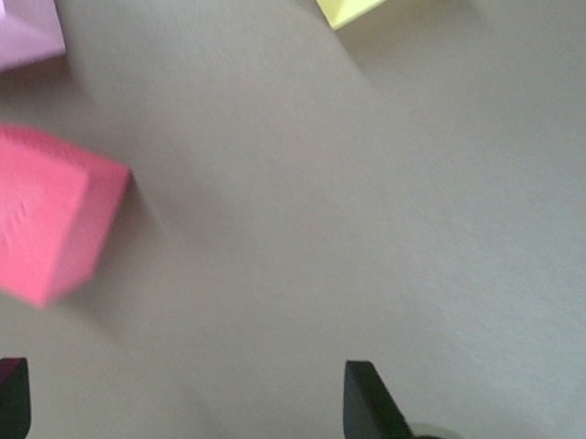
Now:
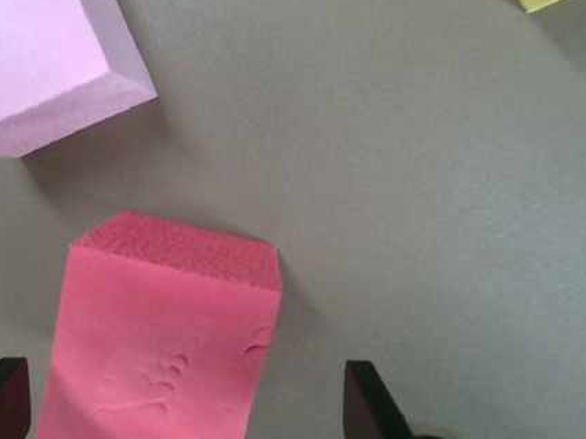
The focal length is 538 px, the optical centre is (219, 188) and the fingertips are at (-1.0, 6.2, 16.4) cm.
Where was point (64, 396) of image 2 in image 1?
out of view
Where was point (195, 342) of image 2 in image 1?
[30, 197]
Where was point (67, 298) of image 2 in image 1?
out of view
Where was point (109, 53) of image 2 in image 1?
[12, 2]
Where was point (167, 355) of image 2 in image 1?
[12, 205]
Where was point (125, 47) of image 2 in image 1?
[38, 7]
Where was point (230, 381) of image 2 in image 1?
[47, 226]
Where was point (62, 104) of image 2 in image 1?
out of view
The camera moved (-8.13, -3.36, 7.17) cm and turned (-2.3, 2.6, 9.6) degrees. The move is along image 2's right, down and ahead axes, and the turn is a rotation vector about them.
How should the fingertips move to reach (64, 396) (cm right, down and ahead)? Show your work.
Same point in image 1: out of view, so can't triangulate
Depth by eye ≈ 15.2 cm
Right of the camera = (x − centre x) × depth / focal length = (64 − 219) × 15.2 / 538 = -4.4 cm
Down from the camera = (y − centre y) × depth / focal length = (396 − 188) × 15.2 / 538 = 5.9 cm
Offset = (right, down, depth) − fingertips = (-4.4, 5.9, 15.2) − (-1.0, 6.2, 16.4) = (-3.4, -0.3, -1.2) cm
Between the fingers? maybe
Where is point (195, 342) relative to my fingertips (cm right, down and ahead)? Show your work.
Same point in image 1: (30, 197)
Lens distortion: small
Corrected for the turn = (30, 197) rotated by (2.3, -2.6, -9.6) degrees = (5, 209)
Disparity in x = 5 − 195 = -190 px
Pixels from centre = 5 − 219 = -214 px
Depth = (focal length × move right − pixels from centre × move ahead) / disparity = (538 × (-8.13) − (-214) × 7.17) / (-190) = (-4373.94 − (-1534.38)) / (-190) = -2839.56 / (-190) = 14.9 cm
Right of the camera = (x − centre x) × depth / focal length = (195 − 219) × 14.9 / 538 = -0.7 cm
Down from the camera = (y − centre y) × depth / focal length = (342 − 188) × 14.9 / 538 = 4.3 cm
Offset = (right, down, depth) − fingertips = (-0.7, 4.3, 14.9) − (-1.0, 6.2, 16.4) = (0.3, -1.9, -1.5) cm
Between the fingers? no
